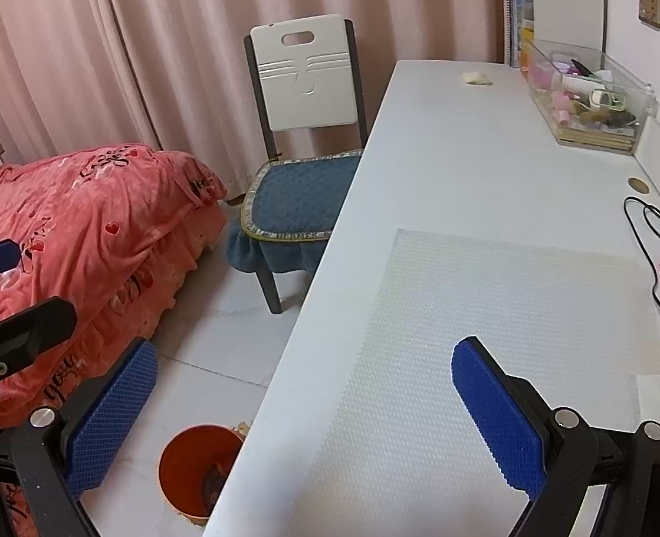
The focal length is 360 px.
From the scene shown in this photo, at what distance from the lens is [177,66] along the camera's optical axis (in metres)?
1.294

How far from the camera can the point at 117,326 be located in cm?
101.4

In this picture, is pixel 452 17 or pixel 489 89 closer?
pixel 489 89

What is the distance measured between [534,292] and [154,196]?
3.776 ft

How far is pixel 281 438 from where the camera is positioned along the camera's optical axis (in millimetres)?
299

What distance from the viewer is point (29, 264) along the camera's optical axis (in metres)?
0.789

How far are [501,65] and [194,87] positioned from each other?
4.040ft

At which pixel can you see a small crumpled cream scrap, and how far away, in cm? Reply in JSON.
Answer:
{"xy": [476, 78], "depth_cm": 81.5}

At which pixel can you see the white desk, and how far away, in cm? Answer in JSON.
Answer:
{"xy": [449, 170], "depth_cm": 55.3}

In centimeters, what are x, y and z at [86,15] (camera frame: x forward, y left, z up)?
(112.4, 114.2, 119.3)

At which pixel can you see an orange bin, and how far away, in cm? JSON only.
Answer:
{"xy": [183, 465], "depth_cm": 69.6}

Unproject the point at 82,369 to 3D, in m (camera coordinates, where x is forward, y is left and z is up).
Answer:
(0.882, 0.734, -0.321)

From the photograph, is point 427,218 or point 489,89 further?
point 489,89

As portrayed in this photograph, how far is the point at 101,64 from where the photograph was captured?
4.344 ft

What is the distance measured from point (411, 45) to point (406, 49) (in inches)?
0.94

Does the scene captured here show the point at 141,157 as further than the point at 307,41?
Yes

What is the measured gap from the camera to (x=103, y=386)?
8.0 cm

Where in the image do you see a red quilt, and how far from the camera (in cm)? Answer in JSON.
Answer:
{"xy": [65, 217], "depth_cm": 93.2}

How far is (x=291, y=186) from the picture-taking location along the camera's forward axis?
43.91 inches

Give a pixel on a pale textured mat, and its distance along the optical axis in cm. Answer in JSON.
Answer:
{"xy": [443, 357], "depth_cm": 33.4}

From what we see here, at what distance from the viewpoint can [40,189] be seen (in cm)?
118.3

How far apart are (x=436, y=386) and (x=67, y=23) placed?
2109 millimetres
